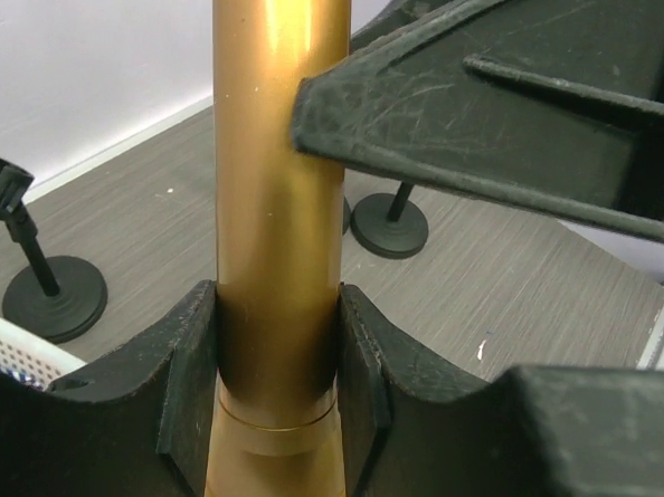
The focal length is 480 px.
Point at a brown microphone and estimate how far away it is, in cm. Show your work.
Position in the image: (278, 162)
Endpoints: (217, 228), (343, 229)
Apparent size = sqrt((343 - 217)^2 + (229 - 228)^2) = 126 px
Real size: about 3.1 cm
Distance = focal length * real size / apparent size = 480 * 3.1 / 126 = 11.8 cm
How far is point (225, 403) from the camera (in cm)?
12.6
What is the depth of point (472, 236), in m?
0.691
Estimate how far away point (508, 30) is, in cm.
8.9
